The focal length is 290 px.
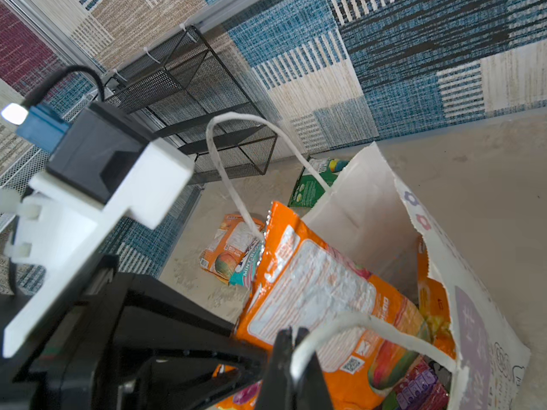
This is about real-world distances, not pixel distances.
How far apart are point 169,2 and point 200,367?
24.97 inches

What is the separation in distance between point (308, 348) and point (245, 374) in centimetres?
9.8

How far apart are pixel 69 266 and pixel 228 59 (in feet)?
2.042

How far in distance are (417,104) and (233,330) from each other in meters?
0.581

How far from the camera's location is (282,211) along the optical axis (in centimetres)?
16.4

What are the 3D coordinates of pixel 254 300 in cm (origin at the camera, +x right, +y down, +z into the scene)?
(-0.9, 4.7, 15.9)

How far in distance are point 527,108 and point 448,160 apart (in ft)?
0.573

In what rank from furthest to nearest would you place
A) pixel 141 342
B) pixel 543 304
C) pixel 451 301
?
pixel 543 304 > pixel 451 301 > pixel 141 342

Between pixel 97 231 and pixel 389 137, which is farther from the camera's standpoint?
pixel 389 137

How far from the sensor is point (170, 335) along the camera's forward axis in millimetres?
145

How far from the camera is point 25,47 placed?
691mm

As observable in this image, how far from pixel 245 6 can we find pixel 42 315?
20.07 inches

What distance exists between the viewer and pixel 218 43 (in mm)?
618

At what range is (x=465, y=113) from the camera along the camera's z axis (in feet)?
1.807

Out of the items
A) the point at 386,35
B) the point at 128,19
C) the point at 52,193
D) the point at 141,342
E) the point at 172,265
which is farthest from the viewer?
the point at 172,265

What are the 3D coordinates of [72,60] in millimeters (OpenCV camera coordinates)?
(-512, -348, 753)

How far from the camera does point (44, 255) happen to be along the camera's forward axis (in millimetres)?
127

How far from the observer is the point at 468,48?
1.511 ft

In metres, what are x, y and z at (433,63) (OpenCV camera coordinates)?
(0.298, -0.246, 0.500)

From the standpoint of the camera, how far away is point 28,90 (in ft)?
2.284

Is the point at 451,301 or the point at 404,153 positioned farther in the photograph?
the point at 404,153

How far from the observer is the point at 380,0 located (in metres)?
0.451
